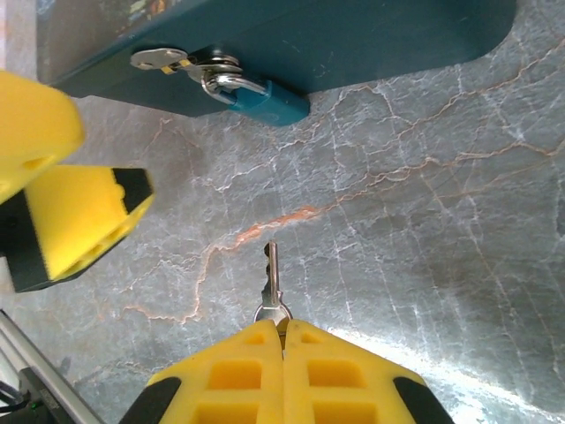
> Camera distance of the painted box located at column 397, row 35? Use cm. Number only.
9.2
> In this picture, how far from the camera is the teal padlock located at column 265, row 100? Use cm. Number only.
13.0
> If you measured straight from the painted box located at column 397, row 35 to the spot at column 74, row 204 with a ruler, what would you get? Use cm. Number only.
14.9
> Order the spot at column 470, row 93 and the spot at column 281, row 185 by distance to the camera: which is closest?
spot at column 470, row 93
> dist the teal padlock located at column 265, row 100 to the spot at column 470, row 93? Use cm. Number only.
7.0
